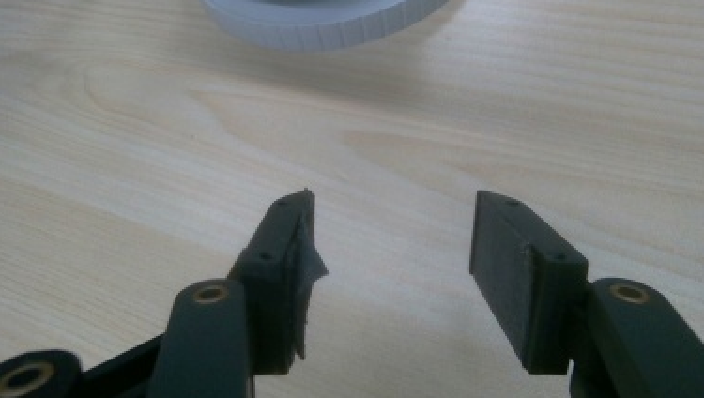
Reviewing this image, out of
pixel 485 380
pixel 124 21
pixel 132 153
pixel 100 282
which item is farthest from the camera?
pixel 124 21

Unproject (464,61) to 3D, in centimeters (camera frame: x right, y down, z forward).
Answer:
(5.2, -6.3, 18.6)

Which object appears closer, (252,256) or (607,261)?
(252,256)

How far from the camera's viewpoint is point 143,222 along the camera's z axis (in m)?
0.18

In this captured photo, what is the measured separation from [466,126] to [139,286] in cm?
14.8

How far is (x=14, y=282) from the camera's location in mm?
173

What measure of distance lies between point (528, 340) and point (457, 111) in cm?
11.8

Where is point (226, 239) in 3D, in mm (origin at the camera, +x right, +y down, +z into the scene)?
(-51, 16, 166)

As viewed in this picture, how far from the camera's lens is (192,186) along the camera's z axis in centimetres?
17.9

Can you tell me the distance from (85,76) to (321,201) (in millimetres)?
159

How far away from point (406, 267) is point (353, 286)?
20mm

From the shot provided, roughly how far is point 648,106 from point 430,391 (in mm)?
140

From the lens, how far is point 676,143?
0.502ft

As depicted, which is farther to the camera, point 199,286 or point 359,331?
point 359,331

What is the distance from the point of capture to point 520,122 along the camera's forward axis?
16.8 centimetres

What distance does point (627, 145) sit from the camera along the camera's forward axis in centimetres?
15.6

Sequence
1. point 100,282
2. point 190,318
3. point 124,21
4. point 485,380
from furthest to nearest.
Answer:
point 124,21 > point 100,282 > point 485,380 > point 190,318

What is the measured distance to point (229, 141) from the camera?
18.7 centimetres

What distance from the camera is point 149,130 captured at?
197 mm

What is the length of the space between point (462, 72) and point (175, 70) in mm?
145

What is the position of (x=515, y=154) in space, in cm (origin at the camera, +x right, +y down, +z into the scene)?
(6.5, -1.8, 16.2)

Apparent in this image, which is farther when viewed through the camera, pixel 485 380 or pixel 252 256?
pixel 485 380

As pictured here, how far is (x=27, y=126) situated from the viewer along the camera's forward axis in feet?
0.69
